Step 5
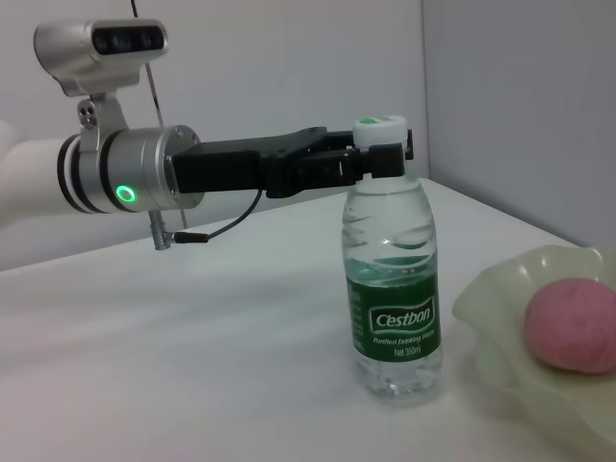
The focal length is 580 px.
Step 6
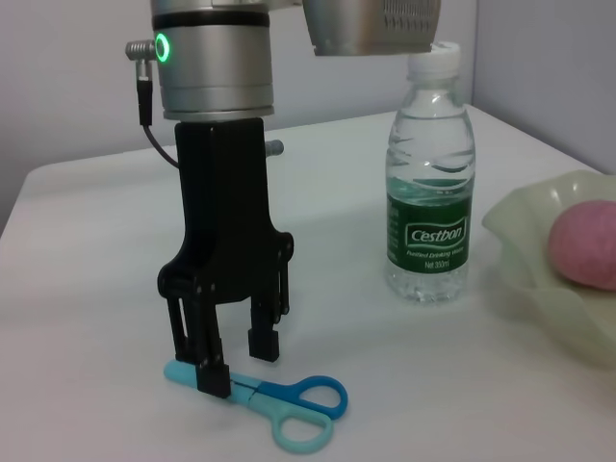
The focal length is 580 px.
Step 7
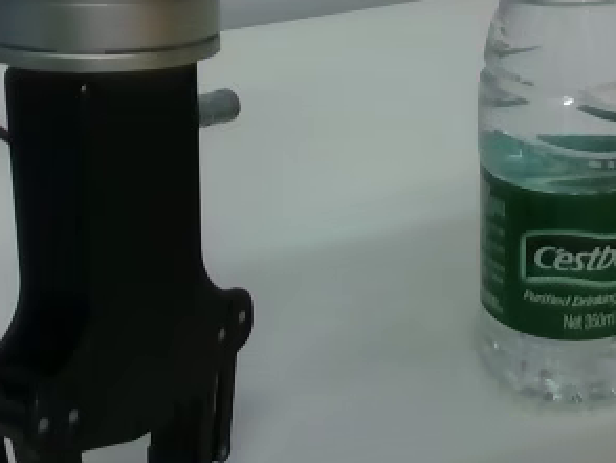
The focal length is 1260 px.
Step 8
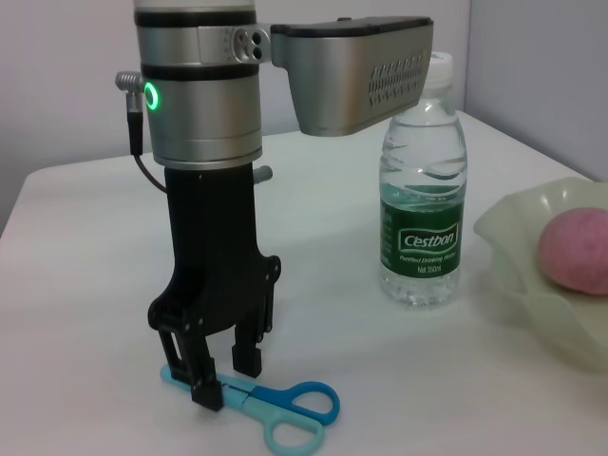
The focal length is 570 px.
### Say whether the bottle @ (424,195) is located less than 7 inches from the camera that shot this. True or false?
false

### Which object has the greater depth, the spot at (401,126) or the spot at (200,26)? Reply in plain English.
Farther: the spot at (401,126)

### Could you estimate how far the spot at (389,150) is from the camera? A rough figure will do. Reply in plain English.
The depth is 15 inches.

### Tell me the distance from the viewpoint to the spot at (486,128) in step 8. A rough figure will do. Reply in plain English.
Approximately 30 inches.

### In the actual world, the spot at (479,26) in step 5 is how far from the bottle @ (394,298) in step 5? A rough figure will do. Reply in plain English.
Estimated: 17 inches.

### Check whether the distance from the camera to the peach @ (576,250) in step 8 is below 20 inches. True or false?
true

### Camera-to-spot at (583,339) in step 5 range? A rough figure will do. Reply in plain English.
15 inches or so.

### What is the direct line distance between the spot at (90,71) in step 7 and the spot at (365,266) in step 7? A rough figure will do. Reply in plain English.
About 10 inches, straight-line.

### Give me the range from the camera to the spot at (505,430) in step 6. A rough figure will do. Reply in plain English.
Roughly 13 inches from the viewpoint.

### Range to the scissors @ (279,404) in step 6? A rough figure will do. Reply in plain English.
Close to 13 inches.

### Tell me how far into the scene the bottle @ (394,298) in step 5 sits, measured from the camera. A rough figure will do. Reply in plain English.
About 14 inches from the camera.

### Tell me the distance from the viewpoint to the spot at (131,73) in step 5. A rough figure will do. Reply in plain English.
Roughly 15 inches from the viewpoint.

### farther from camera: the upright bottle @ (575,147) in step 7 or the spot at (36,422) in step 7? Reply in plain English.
The upright bottle @ (575,147) in step 7 is further.

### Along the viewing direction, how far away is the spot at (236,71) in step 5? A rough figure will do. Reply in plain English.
Around 29 inches.

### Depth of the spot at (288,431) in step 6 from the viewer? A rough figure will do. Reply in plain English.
Roughly 13 inches from the viewpoint.

